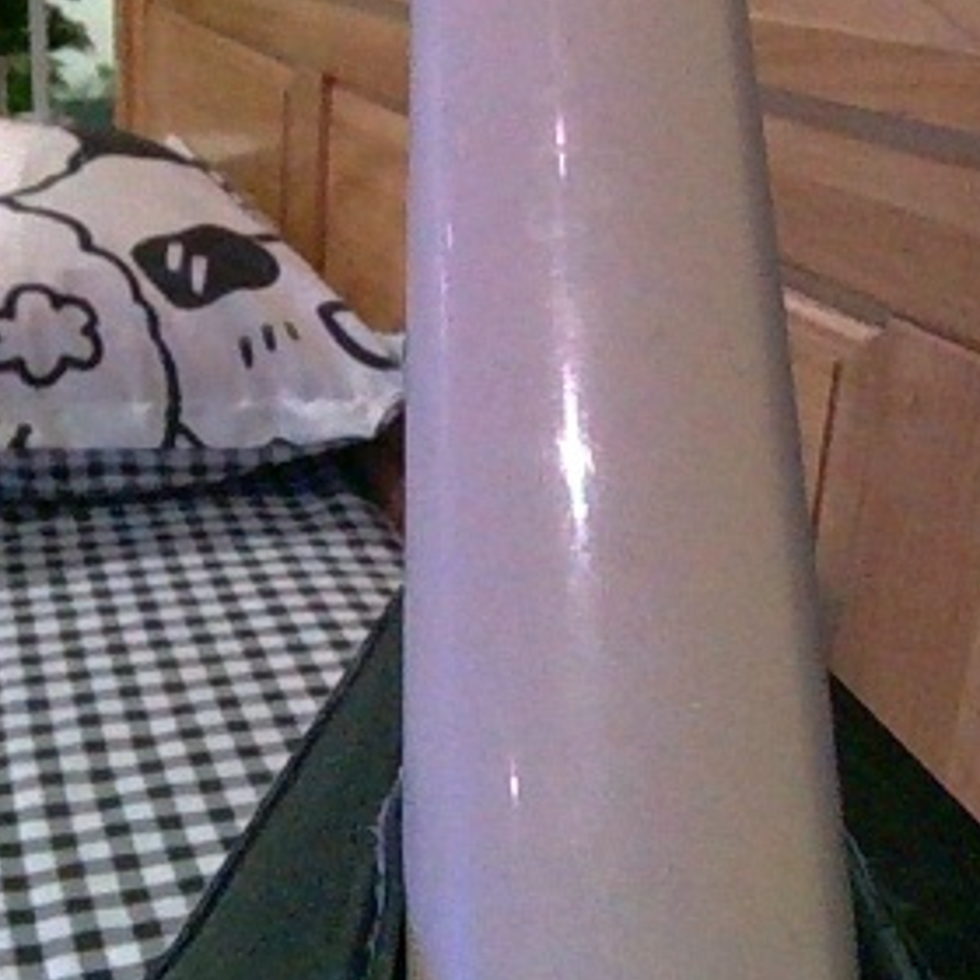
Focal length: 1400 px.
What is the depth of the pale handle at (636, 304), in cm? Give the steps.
Physical size: about 2.3 cm
Endpoints: (406, 317), (777, 297)
Apparent size = sqrt((777 - 406)^2 + (317 - 297)^2) = 372 px
Depth = focal length * physical size / apparent size = 1400 * 2.3 / 372 = 8.7 cm
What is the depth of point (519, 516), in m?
0.08
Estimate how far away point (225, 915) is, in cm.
6.6
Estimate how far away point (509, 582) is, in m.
0.08
